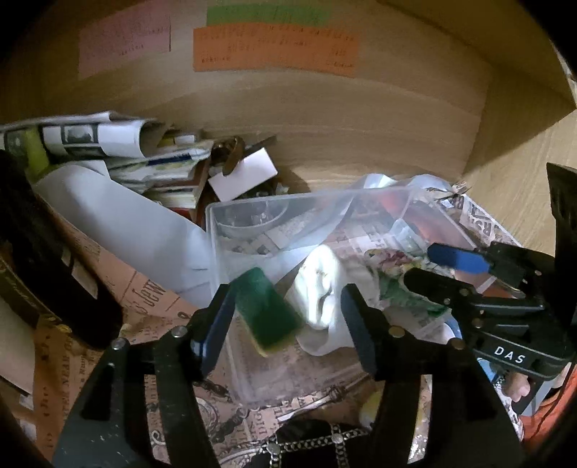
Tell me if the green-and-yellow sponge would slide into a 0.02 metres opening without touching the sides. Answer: no
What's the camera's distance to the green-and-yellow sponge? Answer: Along the camera's viewing axis, the green-and-yellow sponge is 0.157 metres out.
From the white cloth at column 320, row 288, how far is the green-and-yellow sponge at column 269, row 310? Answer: The vector from the white cloth to the green-and-yellow sponge has a length of 0.042 metres.
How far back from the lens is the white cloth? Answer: From where the picture was taken, the white cloth is about 0.147 metres away.
